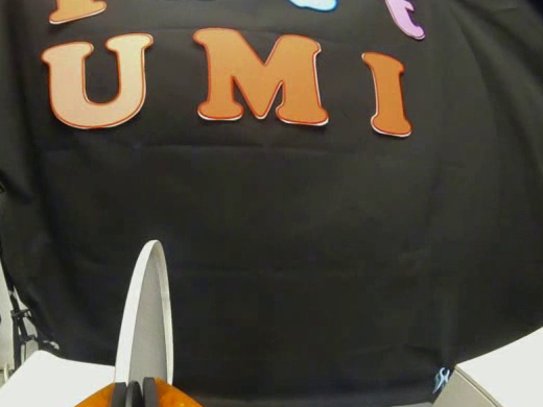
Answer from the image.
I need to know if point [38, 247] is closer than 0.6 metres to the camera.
no
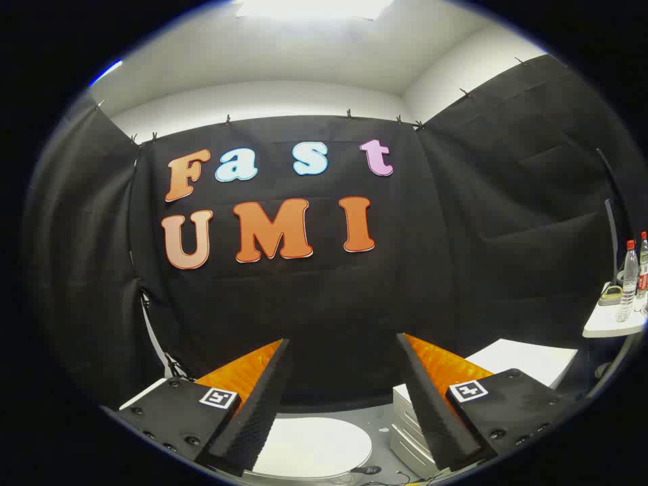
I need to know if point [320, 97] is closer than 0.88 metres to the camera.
no
